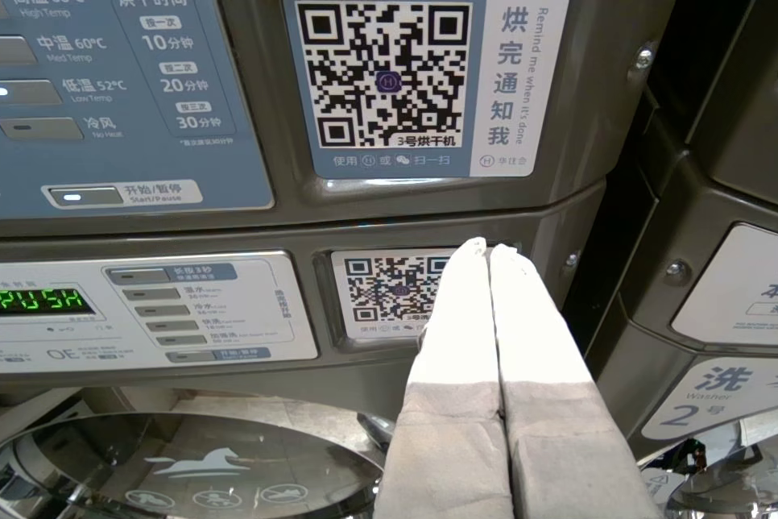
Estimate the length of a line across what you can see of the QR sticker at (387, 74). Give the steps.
True size ≈ 6.1 cm
Endpoints: (306, 74), (467, 74)
Size in the image = 467 − 306 = 161 px
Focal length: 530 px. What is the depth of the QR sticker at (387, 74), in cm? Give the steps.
Distance = focal length × true size ÷ size in the image = 530 × 6.1 ÷ 161 = 20.1 cm
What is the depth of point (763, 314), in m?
0.333
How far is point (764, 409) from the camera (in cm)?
43.7
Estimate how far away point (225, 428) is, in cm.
47.6
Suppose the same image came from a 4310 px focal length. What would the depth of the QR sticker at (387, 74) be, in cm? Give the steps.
Distance = focal length × true size ÷ size in the image = 4310 × 6.1 ÷ 161 = 163.3 cm
